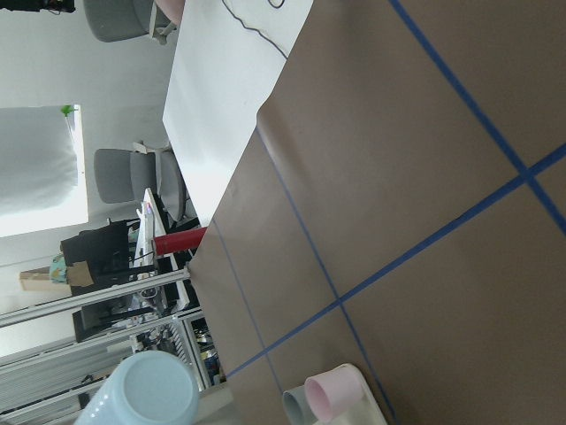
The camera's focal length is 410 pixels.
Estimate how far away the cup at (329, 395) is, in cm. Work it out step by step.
Actual size ≈ 9.7 cm
Opposite edges: (309, 403), (361, 384)
Apparent size = √((361 − 309)² + (403 − 384)²) = 55 px
Depth = focal length × actual size ÷ apparent size = 410 × 9.7 ÷ 55 = 72.3 cm
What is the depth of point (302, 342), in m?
0.870
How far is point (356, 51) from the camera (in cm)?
57.6
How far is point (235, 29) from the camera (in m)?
1.077
